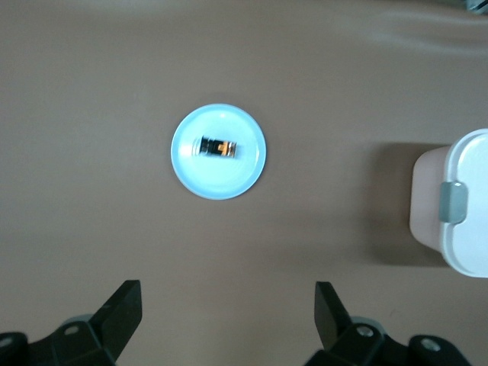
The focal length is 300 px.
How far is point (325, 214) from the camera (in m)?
0.611
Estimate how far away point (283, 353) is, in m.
0.619
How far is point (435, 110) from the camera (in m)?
0.611
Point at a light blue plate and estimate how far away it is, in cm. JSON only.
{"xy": [214, 177], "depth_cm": 59.6}
